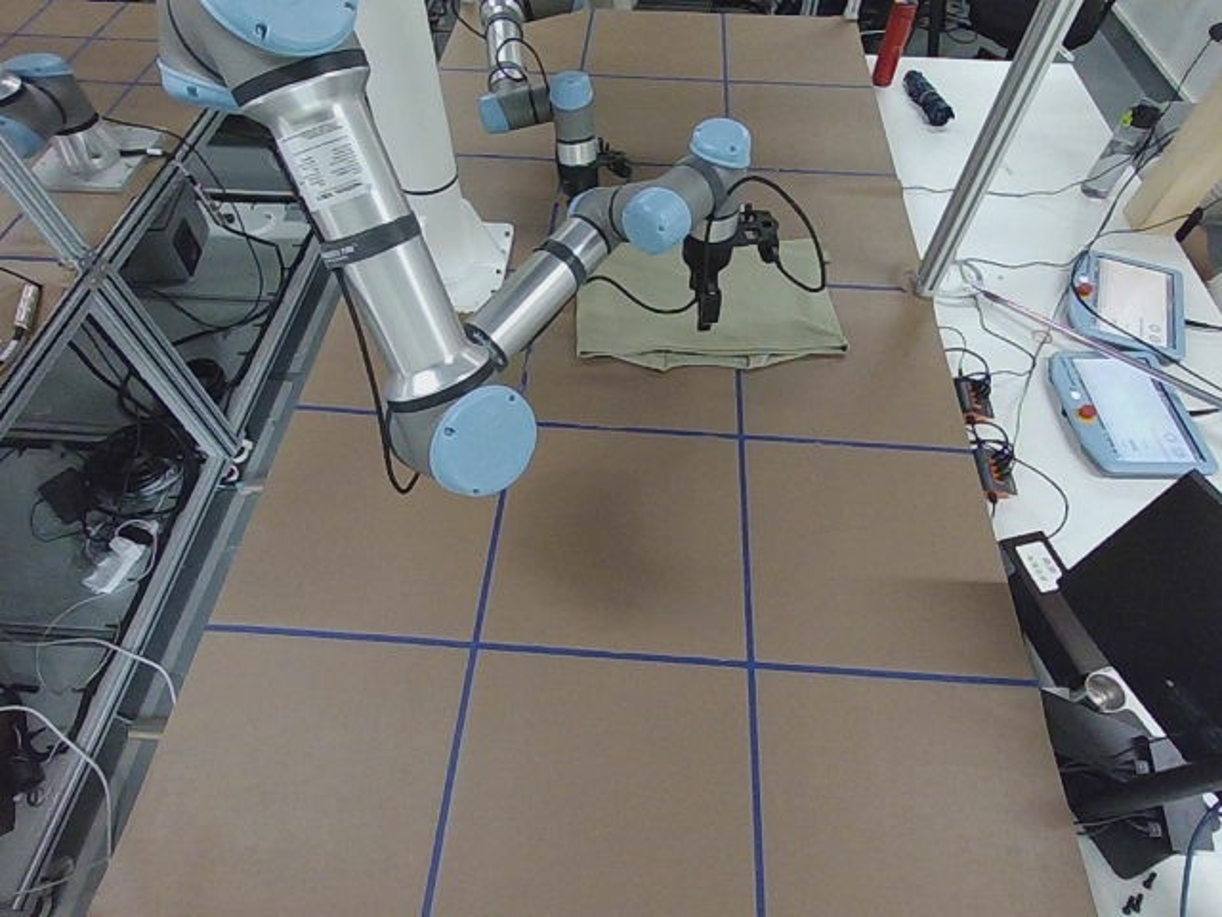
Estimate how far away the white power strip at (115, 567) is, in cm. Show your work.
Edge pixels: (98, 592), (132, 542)
Physical span ≈ 16.0 cm
Span in the image = √((132 - 98)² + (592 - 542)²) = 60 px
Focal length ≈ 710 px
Distance = focal length · physical span / span in the image = 710 · 16.0 / 60 = 189.3 cm
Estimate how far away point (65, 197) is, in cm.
166.7
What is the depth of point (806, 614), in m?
1.052
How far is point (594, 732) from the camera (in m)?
0.954
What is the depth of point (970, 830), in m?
0.887
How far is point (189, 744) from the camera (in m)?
0.947
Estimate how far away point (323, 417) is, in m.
1.259
